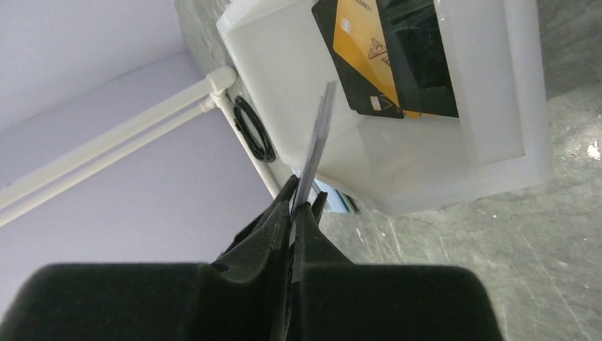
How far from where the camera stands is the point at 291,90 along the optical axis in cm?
24.3

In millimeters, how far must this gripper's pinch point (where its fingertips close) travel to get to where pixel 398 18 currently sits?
116

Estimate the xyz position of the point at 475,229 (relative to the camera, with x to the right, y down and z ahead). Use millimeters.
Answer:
(124, 44, 225)

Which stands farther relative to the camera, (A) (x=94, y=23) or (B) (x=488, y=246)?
(A) (x=94, y=23)

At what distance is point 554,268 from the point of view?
18.2 centimetres

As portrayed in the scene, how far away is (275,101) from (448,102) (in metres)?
0.13

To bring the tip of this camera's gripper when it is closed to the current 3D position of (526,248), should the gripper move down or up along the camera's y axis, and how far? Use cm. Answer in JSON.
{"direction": "down", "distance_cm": 3.1}

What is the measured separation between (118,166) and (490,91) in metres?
0.94

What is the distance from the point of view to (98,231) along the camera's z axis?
821mm

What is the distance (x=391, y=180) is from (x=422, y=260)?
21.4 centimetres

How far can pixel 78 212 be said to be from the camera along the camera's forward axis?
811 millimetres

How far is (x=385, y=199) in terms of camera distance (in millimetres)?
146

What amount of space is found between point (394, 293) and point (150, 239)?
0.96 meters

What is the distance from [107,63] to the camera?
2.469 ft

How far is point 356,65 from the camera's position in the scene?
219 mm

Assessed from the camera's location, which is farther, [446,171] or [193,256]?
[193,256]

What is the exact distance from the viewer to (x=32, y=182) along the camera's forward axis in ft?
1.53

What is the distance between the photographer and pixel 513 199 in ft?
0.59

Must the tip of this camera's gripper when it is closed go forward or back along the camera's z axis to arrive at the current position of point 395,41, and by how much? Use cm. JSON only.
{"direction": "forward", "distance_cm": 2.7}

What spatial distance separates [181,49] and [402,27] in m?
0.89

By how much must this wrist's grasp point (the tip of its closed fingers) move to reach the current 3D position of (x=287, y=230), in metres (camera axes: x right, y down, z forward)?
(-0.001, 0.002, -0.044)

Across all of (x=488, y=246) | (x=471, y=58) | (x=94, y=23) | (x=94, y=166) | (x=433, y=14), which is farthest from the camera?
(x=94, y=166)

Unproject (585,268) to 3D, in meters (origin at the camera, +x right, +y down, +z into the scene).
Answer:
(0.151, 0.054, 0.165)

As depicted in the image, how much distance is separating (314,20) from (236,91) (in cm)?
44.1

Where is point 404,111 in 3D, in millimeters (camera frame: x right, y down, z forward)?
(64, -38, 203)

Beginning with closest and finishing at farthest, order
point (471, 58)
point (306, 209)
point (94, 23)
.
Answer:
point (471, 58)
point (306, 209)
point (94, 23)
